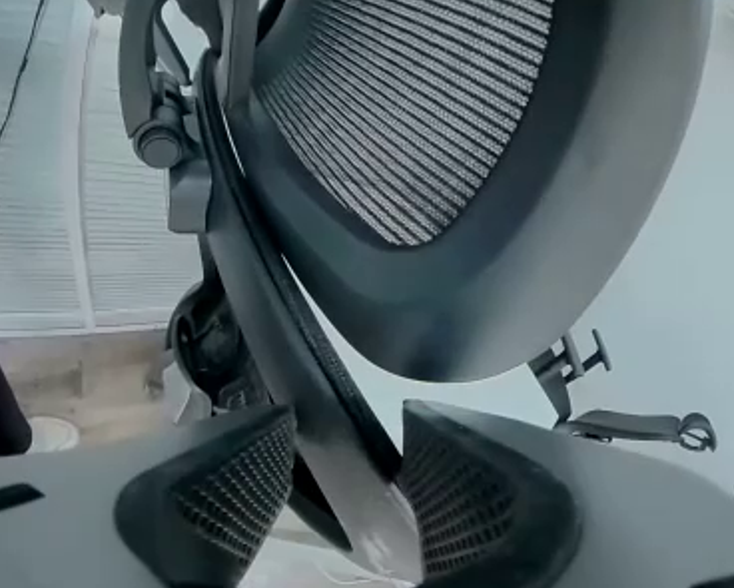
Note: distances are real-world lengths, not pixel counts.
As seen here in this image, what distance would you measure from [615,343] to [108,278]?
2485 millimetres

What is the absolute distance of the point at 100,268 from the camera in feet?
2.083

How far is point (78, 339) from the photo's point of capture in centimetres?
76.5

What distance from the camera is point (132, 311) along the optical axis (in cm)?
81.1

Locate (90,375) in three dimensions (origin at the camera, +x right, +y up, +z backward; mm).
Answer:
(-875, -291, -751)

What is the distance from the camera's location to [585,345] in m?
1.746

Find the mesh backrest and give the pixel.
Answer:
(451, 50)

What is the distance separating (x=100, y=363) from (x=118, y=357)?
6.3 centimetres

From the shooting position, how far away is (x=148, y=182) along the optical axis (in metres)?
0.538

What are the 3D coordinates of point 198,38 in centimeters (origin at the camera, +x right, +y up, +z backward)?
(-27.4, 41.0, -34.4)

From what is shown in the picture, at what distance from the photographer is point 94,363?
77.3 centimetres

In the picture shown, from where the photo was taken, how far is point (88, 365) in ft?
2.488

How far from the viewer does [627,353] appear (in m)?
1.568
